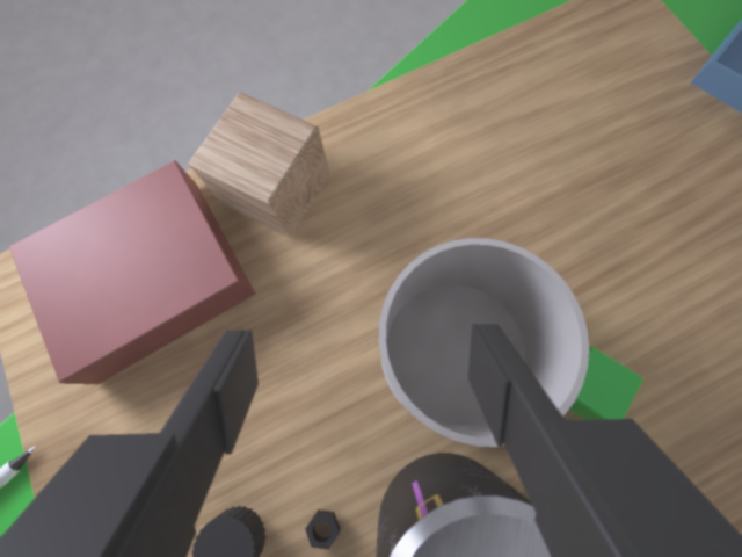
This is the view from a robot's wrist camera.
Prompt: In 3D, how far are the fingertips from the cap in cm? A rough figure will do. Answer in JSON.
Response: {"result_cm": 14}

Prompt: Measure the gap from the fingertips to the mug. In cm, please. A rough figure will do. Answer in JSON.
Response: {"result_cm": 12}

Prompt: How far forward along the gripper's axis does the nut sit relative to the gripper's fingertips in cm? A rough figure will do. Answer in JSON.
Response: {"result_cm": 4}

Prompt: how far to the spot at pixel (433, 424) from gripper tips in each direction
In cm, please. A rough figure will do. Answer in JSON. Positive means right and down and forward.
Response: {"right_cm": 3, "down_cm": 4, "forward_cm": 1}

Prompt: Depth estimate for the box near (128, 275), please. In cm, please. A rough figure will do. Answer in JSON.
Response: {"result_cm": 23}

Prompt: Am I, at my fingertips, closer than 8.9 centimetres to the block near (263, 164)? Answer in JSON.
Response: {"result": false}

